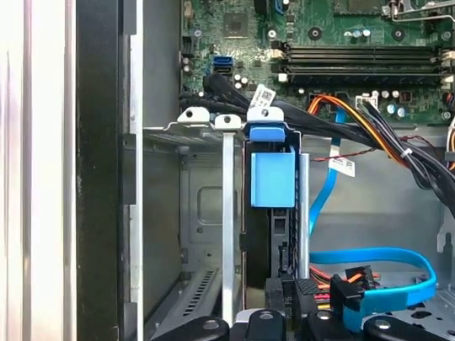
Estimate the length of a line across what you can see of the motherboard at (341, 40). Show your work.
Physical size ≈ 24.2 cm
Opposite edges: (182, 37), (453, 43)
Apparent size = sqrt((453 - 182)^2 + (43 - 37)^2) = 271 px
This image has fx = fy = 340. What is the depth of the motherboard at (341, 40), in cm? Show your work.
Distance = focal length * physical size / apparent size = 340 * 24.2 / 271 = 30.4 cm
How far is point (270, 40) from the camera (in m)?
0.30
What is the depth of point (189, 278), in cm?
30.5
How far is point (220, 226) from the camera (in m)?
0.32
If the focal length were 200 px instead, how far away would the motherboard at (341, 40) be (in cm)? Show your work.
Distance = focal length * physical size / apparent size = 200 * 24.2 / 271 = 17.9 cm
